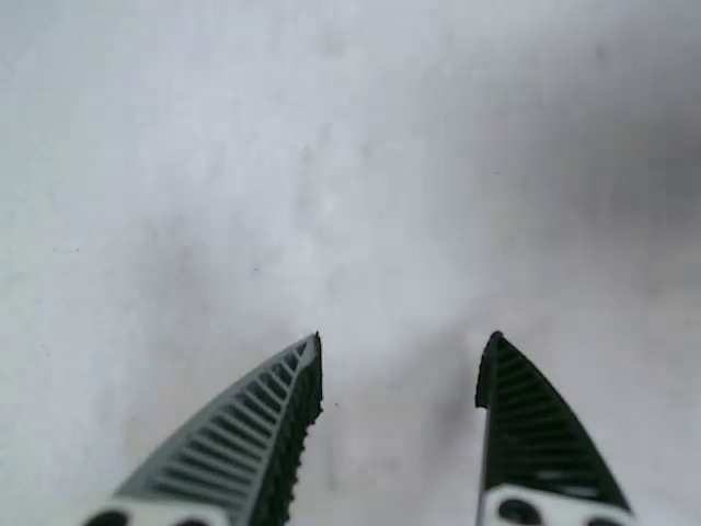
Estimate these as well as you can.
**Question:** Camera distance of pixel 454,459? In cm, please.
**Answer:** 13.7 cm

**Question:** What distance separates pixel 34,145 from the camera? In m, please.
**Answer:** 0.221 m

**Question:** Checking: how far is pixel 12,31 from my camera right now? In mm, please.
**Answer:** 241 mm

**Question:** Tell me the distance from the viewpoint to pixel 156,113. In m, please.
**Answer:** 0.199 m

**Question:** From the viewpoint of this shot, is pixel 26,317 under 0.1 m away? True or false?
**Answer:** false

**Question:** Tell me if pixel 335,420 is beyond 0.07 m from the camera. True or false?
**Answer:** true

